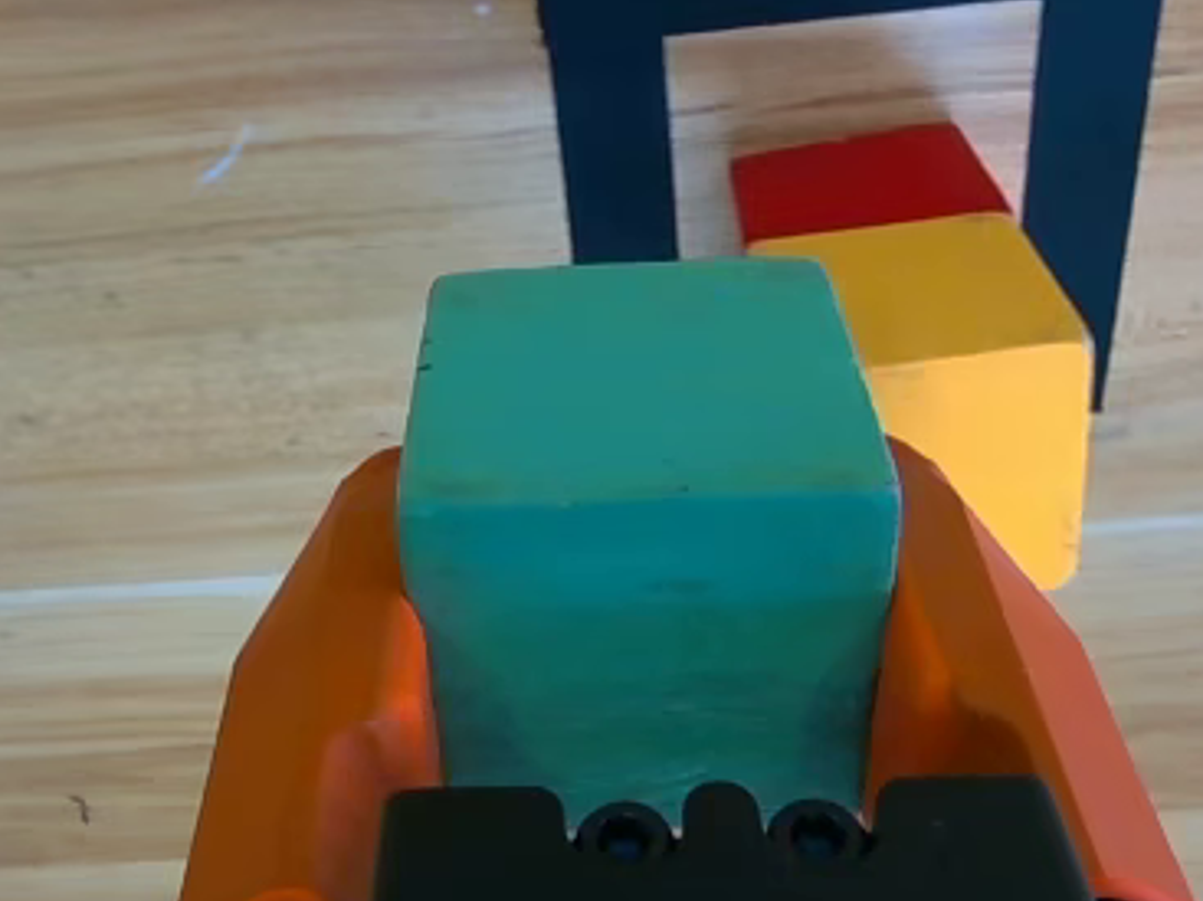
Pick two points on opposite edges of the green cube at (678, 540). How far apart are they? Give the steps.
Actual span ≈ 4.1 cm
Endpoints: (401, 550), (899, 533)
Span in the image = √((899 - 401)² + (550 - 533)²) = 498 px
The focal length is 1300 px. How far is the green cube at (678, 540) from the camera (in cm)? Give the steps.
Depth = focal length · actual span / span in the image = 1300 · 4.1 / 498 = 10.7 cm
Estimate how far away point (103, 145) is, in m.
0.230
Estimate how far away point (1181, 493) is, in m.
0.264
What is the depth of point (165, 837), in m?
0.329
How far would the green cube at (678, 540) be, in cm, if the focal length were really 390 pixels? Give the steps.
Depth = focal length · actual span / span in the image = 390 · 4.1 / 498 = 3.2 cm
